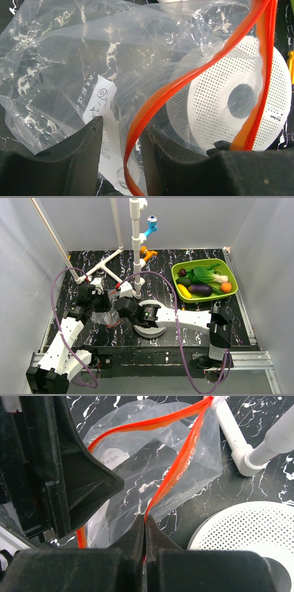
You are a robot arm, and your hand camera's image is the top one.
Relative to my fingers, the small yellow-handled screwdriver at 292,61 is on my right.
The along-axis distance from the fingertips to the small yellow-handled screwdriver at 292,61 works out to 20.8 cm.
